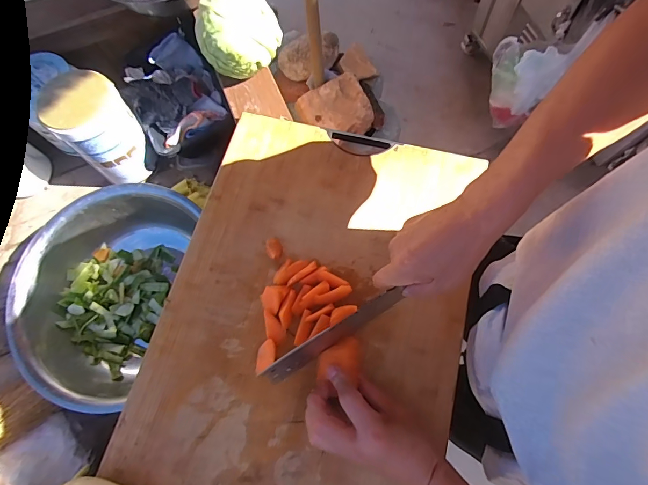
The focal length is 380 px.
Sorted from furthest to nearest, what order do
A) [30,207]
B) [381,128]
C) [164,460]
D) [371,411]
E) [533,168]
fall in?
[381,128] → [30,207] → [164,460] → [371,411] → [533,168]

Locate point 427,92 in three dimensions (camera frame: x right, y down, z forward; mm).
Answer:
(400, -580, 1468)

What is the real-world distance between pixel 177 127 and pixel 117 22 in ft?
0.75

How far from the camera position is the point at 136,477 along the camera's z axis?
16.22 inches

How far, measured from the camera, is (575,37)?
1080 mm

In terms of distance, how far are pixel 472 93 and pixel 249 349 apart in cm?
134.9

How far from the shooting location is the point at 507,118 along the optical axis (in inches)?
48.10

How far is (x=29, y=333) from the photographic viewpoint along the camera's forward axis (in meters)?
0.59

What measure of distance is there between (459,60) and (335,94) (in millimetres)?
822

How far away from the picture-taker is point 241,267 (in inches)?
19.14

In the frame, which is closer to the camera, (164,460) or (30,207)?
(164,460)

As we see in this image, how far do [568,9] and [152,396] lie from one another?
4.413 feet

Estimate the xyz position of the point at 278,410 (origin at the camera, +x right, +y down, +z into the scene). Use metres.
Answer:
(-0.051, 0.189, 0.428)

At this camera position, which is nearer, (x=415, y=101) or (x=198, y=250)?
(x=198, y=250)

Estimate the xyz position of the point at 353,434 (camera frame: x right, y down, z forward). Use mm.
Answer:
(27, 176, 348)

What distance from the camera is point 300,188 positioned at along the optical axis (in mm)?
519

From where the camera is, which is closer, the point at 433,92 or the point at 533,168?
the point at 533,168

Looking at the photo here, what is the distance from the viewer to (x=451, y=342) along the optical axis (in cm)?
44.3

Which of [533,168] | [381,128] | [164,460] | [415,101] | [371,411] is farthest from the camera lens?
[415,101]

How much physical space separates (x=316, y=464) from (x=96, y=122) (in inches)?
23.43

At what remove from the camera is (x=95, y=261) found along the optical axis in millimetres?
682

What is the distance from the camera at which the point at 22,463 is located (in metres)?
0.54

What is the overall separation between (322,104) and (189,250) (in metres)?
0.62
